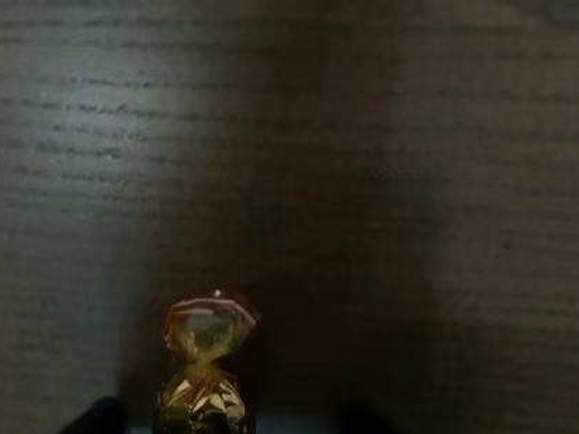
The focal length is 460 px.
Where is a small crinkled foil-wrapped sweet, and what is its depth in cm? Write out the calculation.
Pixel: (204, 427)
Edge pixels: (159, 395), (247, 405)
Span in the image = √((247 − 159)² + (405 − 395)²) = 89 px
Actual span ≈ 1.6 cm
Distance from the camera = focal length × actual span / span in the image = 460 × 1.6 / 89 = 8.3 cm
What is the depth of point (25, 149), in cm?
8.9
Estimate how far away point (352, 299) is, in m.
0.093
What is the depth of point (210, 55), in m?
0.082
